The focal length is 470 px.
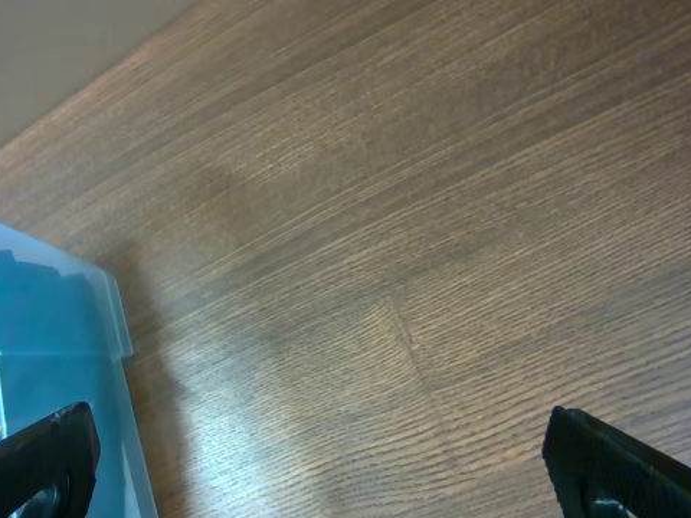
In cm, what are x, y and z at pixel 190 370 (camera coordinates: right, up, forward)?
(-9.7, -7.0, 28.9)

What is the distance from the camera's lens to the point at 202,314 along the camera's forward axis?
296mm

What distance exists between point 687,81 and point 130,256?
35.1 centimetres

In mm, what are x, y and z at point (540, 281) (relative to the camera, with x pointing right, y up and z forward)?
(100, -11, 241)

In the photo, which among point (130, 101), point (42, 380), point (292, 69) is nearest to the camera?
point (42, 380)

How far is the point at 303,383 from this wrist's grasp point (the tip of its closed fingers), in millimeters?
175

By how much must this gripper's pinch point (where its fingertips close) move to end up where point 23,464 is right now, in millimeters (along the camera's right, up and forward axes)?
(-46, 3, -26)

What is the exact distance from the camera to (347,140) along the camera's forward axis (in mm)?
296

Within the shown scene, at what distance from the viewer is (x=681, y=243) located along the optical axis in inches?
8.92

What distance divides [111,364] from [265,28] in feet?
0.850

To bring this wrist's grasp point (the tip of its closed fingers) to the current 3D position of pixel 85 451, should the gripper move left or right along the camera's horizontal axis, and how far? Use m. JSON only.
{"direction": "left", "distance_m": 0.047}

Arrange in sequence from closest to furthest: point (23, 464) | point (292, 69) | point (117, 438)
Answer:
point (23, 464), point (117, 438), point (292, 69)

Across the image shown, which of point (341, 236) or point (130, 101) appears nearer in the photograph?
point (341, 236)

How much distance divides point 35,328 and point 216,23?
256 millimetres

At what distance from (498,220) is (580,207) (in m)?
0.041

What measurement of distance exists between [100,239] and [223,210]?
0.104 m

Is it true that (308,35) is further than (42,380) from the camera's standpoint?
Yes

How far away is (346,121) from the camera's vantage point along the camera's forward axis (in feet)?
0.983

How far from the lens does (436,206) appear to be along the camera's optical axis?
0.267 metres

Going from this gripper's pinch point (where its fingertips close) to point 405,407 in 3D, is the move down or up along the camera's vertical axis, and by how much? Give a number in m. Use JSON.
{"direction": "down", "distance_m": 0.043}

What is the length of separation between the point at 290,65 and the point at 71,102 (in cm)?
20.3

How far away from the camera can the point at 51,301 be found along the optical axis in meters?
0.266

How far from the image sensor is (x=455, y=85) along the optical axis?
0.283 meters

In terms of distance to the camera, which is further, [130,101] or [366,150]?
[130,101]

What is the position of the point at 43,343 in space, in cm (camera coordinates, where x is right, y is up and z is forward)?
(-16.2, -4.5, 24.5)

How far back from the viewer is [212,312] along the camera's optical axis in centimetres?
29.4

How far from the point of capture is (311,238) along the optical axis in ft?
0.939
